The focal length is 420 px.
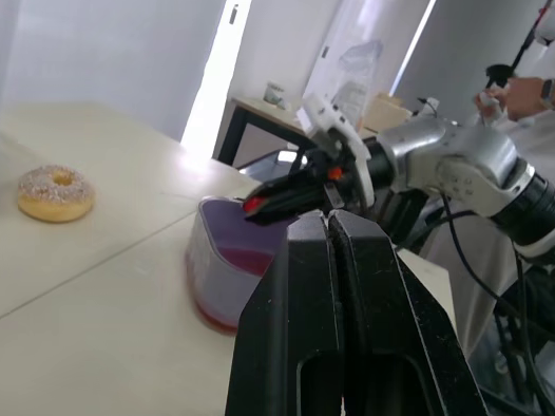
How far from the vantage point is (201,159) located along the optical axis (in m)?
0.776

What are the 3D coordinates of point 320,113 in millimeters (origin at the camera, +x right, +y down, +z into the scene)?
(37, -81, 351)

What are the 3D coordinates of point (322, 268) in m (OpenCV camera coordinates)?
(0.007, 0.010, 0.069)

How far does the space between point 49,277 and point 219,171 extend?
0.415 metres

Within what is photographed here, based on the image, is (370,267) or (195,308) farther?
(195,308)

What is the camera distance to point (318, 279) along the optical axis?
67 millimetres

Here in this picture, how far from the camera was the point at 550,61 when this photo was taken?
36.95 inches

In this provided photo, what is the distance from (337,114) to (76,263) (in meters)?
0.281

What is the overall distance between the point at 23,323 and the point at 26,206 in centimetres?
15.7

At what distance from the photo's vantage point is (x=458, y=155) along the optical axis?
347 mm

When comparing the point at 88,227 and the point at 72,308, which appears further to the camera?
the point at 88,227

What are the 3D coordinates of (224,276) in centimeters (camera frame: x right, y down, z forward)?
(-4.6, 5.8, 36.3)

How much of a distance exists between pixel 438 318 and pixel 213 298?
1.071 feet

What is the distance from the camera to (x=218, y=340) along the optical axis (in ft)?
1.221

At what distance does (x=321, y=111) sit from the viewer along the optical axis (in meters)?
0.352

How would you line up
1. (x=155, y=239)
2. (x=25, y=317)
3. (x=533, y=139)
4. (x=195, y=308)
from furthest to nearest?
(x=533, y=139), (x=155, y=239), (x=195, y=308), (x=25, y=317)

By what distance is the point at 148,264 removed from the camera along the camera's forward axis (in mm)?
438

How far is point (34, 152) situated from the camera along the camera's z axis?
0.564 meters

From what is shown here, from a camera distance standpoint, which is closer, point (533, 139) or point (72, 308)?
point (72, 308)

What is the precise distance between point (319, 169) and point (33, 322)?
25.8 cm

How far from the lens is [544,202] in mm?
331

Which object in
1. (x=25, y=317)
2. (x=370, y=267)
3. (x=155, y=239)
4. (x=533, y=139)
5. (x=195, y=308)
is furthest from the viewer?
(x=533, y=139)
